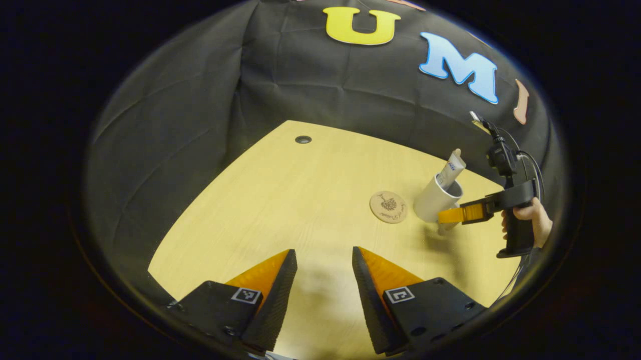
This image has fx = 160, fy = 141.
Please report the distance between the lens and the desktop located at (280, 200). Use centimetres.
34.9 centimetres
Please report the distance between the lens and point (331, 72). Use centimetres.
53.4 centimetres
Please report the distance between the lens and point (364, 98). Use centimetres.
56.8 centimetres
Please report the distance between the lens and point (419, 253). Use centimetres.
26.3 centimetres
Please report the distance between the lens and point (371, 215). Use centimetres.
33.7 centimetres
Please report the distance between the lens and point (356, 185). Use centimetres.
40.2 centimetres
